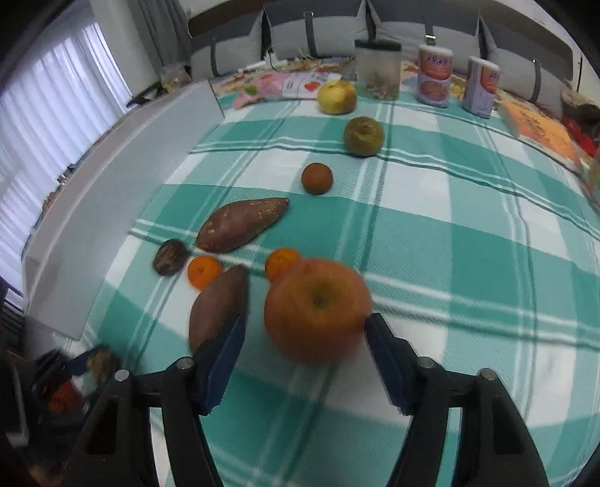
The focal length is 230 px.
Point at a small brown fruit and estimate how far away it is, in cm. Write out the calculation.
Position in the image: (317, 179)
Edges: (300, 178), (333, 178)
Size in the image = 333 − 300 = 33 px
Actual size ≈ 3.2 cm
Depth = focal length × actual size / size in the image = 230 × 3.2 / 33 = 22.3 cm
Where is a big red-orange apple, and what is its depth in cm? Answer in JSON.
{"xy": [319, 311], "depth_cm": 11.1}
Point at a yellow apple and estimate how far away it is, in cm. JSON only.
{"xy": [336, 96], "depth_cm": 28.5}
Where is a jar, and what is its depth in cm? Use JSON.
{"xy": [378, 69], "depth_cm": 28.8}
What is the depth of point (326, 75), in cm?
39.0
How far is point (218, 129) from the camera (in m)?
0.38
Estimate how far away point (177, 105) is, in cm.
28.1
